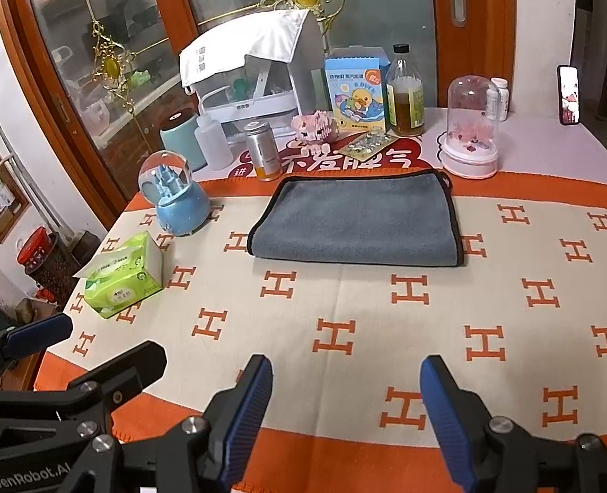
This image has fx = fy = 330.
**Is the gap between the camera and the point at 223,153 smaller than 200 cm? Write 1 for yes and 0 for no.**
1

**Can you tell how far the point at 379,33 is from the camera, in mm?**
About 669 mm

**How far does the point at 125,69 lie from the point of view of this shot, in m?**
About 0.867 m

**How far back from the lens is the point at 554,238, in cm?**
About 37.5 cm

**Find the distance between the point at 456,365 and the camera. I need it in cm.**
About 30.2 cm

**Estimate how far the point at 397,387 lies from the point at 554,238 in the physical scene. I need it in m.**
About 0.326 m

